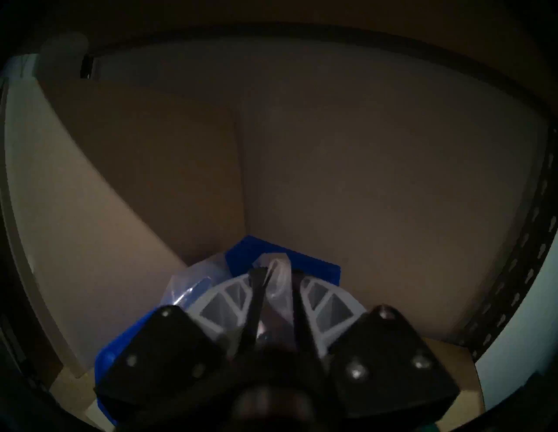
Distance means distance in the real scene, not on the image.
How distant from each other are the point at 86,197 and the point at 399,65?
12.72 inches

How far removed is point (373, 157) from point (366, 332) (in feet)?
0.802

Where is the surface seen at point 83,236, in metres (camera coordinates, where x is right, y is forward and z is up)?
(-0.116, 0.110, -0.013)

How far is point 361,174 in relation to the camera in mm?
272

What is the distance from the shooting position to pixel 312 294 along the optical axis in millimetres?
96

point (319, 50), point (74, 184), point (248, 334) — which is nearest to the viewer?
point (248, 334)

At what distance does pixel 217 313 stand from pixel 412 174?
0.271 m

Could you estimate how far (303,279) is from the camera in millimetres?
105

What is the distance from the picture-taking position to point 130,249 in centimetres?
14.0

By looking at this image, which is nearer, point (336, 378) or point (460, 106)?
point (336, 378)

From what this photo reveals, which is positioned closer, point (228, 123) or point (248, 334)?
point (248, 334)

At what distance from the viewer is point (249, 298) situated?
0.091 m

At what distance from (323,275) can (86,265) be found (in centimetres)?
19.0

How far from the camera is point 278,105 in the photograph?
28.3cm

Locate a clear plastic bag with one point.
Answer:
[279,277]

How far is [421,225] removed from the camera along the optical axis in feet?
0.863

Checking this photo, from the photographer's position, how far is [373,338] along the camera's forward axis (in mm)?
61

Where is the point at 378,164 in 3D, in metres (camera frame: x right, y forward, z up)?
(0.128, 0.262, 0.064)
